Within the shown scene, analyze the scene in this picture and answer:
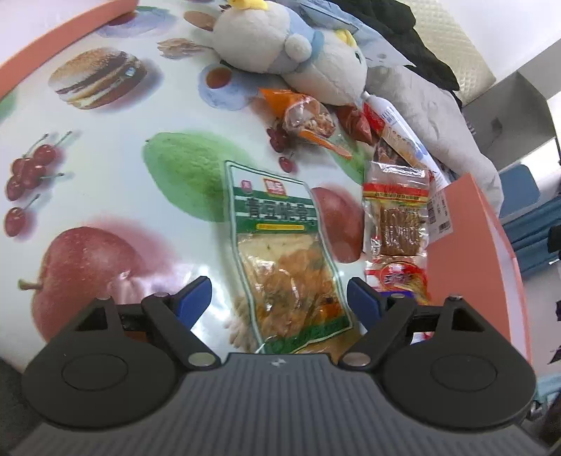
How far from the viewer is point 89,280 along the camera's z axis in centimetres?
12.0

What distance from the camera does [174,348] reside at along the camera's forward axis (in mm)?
62

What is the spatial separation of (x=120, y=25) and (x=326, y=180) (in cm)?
32.5

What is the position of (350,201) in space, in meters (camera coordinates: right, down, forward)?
(0.082, -0.022, 0.302)

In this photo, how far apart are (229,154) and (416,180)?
0.215m

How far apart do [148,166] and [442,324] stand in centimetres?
19.7

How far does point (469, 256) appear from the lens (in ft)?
0.922

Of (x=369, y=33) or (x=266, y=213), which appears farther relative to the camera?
(x=369, y=33)

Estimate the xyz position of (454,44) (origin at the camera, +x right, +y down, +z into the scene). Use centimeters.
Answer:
(124.4, -125.9, 123.4)

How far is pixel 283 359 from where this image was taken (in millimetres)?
62

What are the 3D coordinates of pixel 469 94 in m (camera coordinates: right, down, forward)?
(1.488, -0.994, 1.486)

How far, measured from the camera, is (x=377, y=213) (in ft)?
0.920

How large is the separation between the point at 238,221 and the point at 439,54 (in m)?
2.036

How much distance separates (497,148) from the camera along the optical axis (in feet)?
5.130

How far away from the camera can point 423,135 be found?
1.744 ft

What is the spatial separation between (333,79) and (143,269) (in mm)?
295

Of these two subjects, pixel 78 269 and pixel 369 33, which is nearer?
pixel 78 269

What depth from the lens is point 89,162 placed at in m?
0.145

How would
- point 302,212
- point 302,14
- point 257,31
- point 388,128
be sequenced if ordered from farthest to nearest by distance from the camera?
point 388,128, point 302,14, point 257,31, point 302,212

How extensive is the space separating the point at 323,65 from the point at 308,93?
47 millimetres

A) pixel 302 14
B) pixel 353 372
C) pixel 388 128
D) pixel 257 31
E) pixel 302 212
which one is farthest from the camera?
pixel 388 128

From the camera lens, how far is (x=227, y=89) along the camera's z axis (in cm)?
26.2

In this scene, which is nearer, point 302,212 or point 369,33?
point 302,212
